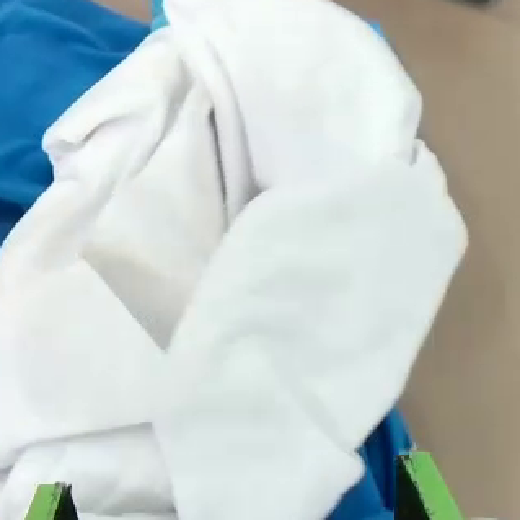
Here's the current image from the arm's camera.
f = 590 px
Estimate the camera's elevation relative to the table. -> Roughly 332 millimetres
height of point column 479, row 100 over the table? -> Roughly 0 millimetres
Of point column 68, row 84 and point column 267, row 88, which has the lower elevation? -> Point column 68, row 84
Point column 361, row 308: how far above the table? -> Roughly 138 millimetres
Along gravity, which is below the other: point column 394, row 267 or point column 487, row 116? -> Point column 487, row 116
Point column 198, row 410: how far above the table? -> Roughly 137 millimetres
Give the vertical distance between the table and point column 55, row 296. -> Roughly 133 millimetres
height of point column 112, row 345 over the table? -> Roughly 136 millimetres
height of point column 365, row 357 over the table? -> Roughly 133 millimetres
